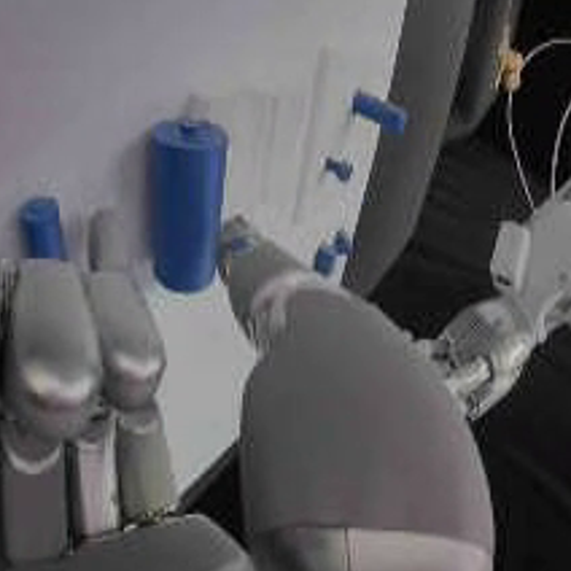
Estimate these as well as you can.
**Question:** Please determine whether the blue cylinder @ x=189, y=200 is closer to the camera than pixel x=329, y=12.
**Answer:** yes

